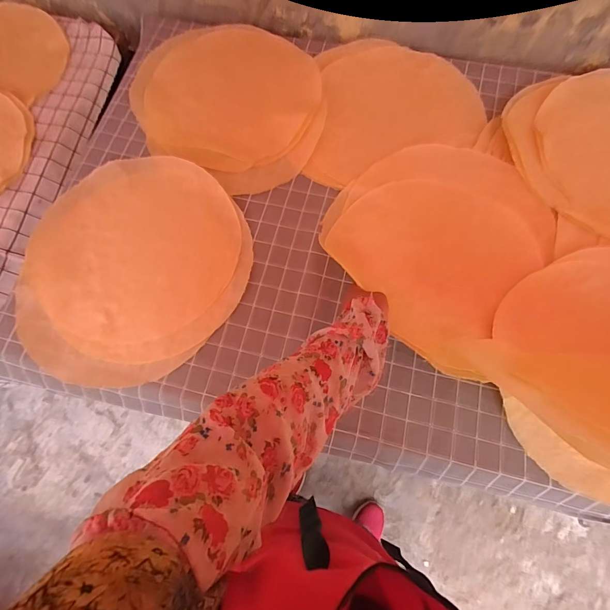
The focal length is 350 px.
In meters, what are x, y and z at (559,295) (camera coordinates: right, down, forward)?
(0.409, -0.015, 0.560)

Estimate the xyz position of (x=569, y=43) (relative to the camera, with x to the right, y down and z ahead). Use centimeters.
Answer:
(54.1, -53.6, 71.4)

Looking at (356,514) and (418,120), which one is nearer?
(418,120)

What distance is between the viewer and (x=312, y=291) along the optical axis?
591 millimetres

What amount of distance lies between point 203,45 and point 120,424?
1160 millimetres

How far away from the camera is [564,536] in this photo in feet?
3.510

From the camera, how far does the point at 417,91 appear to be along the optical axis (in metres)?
0.695

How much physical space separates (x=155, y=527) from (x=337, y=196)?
0.573 metres

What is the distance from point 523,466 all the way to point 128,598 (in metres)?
0.526

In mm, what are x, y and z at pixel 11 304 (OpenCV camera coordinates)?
(-501, 0, 594)

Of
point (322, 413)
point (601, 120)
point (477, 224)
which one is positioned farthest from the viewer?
point (601, 120)

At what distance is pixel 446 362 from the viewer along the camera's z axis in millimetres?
508

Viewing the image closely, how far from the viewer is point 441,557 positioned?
108.9 cm

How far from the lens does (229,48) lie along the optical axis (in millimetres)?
734

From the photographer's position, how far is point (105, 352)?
0.566 meters

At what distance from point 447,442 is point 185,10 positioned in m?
1.084

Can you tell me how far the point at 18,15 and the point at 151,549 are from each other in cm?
117.8

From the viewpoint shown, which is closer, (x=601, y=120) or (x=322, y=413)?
(x=322, y=413)

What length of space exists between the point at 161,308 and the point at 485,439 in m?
0.547

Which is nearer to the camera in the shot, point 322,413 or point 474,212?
point 322,413

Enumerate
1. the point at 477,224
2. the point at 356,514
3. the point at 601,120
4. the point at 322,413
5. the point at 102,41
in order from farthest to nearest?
the point at 356,514
the point at 102,41
the point at 601,120
the point at 477,224
the point at 322,413

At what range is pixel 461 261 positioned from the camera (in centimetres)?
58.9

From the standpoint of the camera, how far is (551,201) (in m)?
0.603
